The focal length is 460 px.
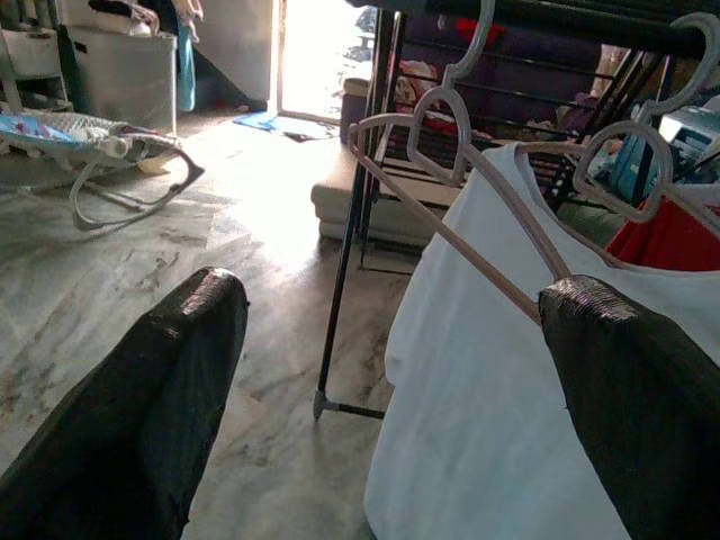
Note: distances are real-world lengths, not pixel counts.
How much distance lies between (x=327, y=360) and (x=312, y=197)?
0.720m

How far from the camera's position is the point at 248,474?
0.802 m

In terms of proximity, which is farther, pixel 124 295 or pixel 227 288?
pixel 124 295

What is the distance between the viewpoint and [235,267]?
4.333 ft

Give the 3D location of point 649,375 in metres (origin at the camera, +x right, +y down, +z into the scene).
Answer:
(0.043, 0.016, 0.068)

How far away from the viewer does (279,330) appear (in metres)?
1.123

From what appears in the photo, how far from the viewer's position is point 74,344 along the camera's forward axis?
984mm

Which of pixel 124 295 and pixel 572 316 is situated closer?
pixel 572 316

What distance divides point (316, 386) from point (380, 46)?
2.304 feet

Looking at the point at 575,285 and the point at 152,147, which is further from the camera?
the point at 152,147

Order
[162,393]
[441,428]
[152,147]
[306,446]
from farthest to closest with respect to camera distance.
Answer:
1. [152,147]
2. [306,446]
3. [441,428]
4. [162,393]

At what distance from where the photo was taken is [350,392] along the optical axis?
3.257 ft

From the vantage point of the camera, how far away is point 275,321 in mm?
1145

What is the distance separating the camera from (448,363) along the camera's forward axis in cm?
52.8

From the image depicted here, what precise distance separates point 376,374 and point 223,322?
0.989 m

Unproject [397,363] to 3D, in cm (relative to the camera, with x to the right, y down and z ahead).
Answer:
(5.1, 13.4, 64.0)

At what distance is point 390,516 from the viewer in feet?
2.182

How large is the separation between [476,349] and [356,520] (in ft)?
1.498

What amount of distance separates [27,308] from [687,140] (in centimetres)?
149.9

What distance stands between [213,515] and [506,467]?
0.524m

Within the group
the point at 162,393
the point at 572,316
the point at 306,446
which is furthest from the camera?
the point at 306,446

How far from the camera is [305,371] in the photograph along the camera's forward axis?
1.020m

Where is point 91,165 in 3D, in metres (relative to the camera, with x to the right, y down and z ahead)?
(-0.776, -0.294, 1.312)
